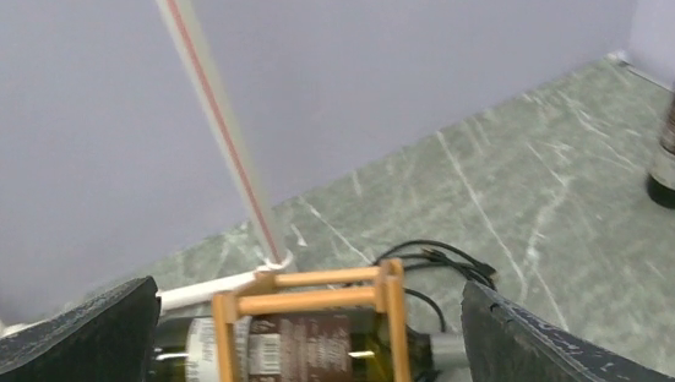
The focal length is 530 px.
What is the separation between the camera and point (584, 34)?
861 mm

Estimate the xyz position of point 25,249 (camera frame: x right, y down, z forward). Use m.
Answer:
(-0.396, 0.074, 0.655)

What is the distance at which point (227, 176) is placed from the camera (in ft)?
2.371

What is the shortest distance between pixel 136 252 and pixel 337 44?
0.392 metres

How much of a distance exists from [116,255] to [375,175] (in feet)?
1.256

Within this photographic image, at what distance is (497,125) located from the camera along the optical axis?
2.707 ft

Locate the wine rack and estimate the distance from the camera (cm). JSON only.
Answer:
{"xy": [398, 363], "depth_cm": 34.2}

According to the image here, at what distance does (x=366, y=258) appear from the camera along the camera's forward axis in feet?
2.218

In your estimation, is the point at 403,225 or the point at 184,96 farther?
the point at 403,225

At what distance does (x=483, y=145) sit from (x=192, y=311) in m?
0.477

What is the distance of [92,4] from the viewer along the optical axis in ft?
1.782

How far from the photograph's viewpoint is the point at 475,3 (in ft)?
2.420

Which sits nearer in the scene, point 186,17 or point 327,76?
point 186,17

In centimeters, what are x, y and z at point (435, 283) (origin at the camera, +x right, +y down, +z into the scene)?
(11.7, 11.1, 63.0)

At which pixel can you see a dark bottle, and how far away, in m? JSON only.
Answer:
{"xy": [301, 356], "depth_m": 0.386}

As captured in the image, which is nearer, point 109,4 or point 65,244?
point 109,4

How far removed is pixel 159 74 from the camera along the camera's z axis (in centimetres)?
61.1

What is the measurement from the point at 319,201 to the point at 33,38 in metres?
0.400

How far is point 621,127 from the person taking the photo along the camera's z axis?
0.774 meters
